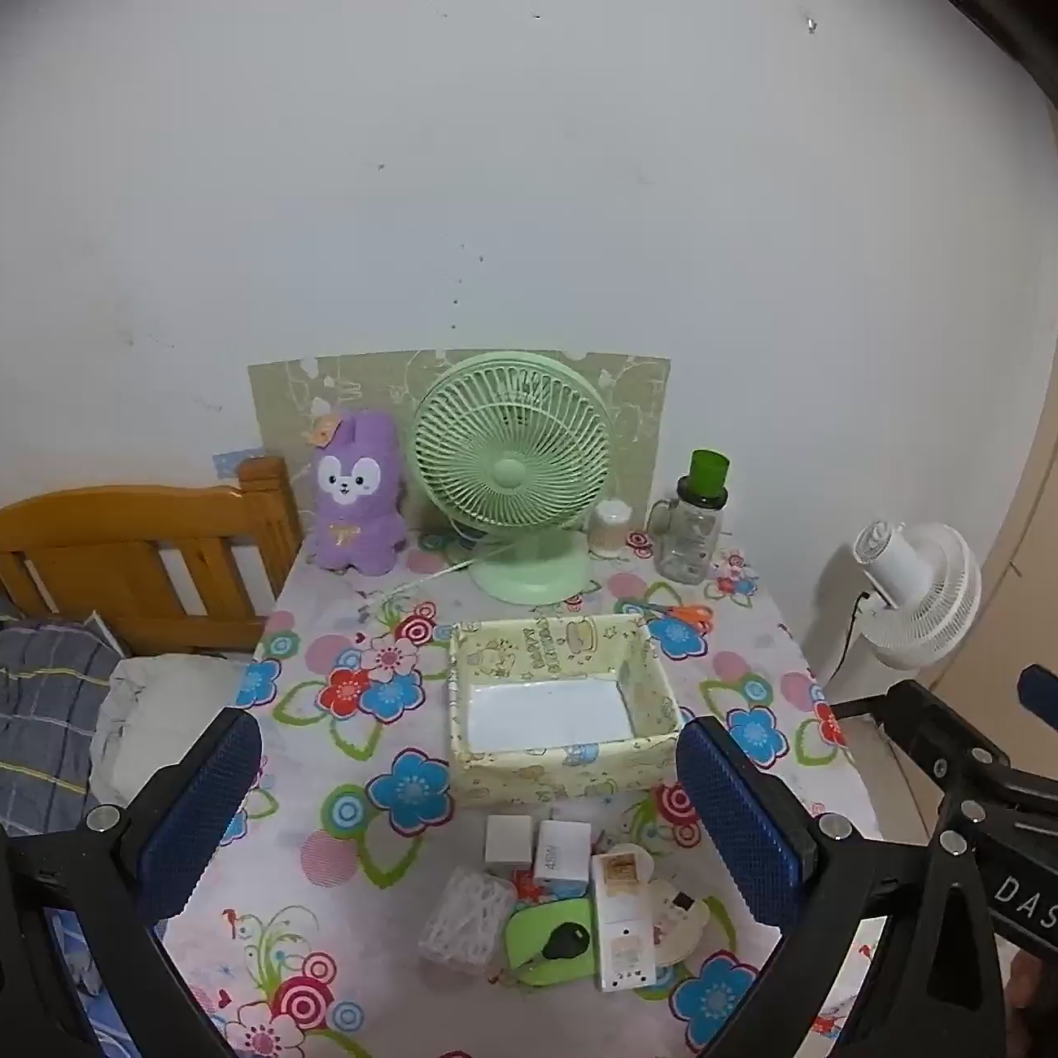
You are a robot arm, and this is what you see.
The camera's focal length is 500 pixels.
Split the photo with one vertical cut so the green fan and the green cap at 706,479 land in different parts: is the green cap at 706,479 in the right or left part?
Right.
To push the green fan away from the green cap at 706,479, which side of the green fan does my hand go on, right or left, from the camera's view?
Right.
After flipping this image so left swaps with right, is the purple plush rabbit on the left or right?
Right.
